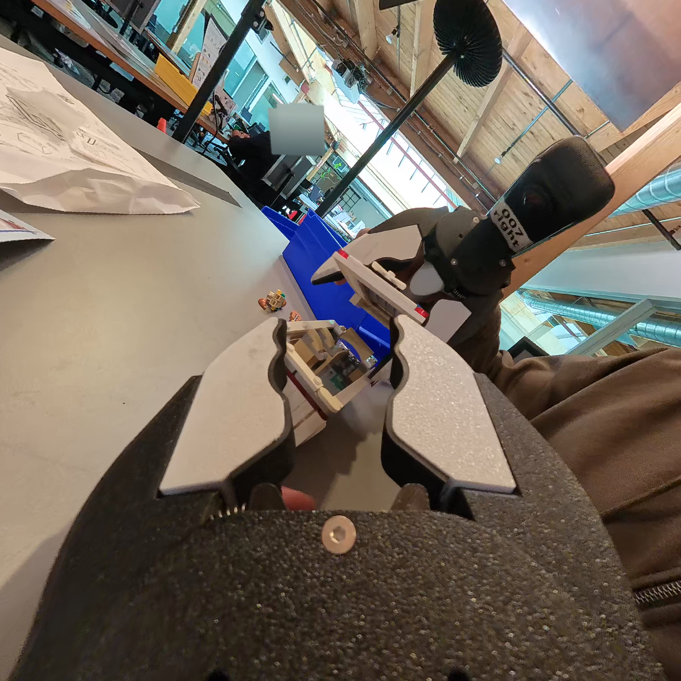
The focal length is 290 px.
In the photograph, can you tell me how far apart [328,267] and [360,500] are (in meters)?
0.182

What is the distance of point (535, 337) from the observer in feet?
15.990

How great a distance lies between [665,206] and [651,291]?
1.201m

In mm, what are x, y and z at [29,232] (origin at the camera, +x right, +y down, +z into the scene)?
(-168, -58, 154)

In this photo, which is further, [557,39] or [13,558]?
[557,39]

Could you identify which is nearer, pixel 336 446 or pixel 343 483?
pixel 343 483

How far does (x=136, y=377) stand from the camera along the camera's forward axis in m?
0.157

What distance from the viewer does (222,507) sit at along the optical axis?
0.063 m

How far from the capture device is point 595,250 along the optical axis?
391.1cm

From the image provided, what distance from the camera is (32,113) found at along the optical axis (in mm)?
241

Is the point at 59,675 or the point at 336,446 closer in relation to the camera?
the point at 59,675

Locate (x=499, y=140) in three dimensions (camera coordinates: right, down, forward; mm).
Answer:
(2398, -3008, 4307)

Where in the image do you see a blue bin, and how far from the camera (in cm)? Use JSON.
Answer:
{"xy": [307, 253], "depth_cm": 50.8}

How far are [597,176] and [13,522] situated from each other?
279 mm

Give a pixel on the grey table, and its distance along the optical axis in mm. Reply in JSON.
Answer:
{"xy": [110, 331], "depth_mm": 166}

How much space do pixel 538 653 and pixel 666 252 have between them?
14.013 ft

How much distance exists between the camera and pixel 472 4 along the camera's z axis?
1133mm

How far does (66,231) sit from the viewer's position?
7.62 inches

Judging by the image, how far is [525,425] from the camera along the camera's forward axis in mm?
74
